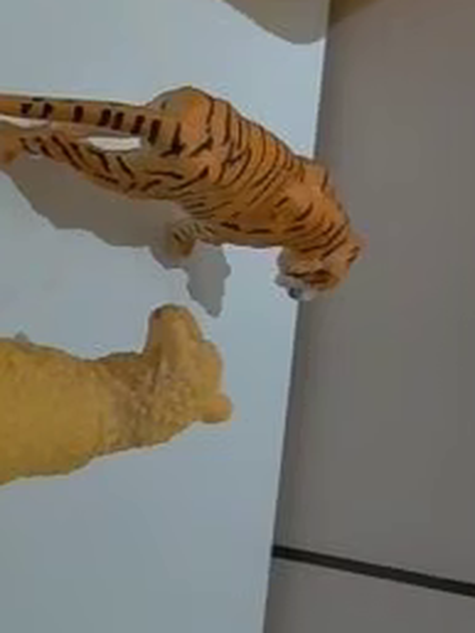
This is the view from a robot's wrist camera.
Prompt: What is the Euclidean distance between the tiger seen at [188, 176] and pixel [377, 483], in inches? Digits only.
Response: 6.5

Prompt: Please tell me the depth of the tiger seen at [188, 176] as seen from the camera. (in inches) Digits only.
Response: 8.7

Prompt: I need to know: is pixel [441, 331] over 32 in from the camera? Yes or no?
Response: no

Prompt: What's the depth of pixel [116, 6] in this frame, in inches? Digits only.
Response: 10.7

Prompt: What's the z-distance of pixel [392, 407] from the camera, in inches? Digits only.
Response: 13.6

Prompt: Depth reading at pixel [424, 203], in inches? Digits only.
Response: 13.8

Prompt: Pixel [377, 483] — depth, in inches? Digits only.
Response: 13.6

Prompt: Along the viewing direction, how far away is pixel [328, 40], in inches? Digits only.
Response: 14.9

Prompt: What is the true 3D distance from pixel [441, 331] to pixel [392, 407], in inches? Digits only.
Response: 1.2

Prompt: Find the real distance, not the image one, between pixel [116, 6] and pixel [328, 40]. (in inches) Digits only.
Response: 5.0

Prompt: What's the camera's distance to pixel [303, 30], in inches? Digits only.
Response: 14.0

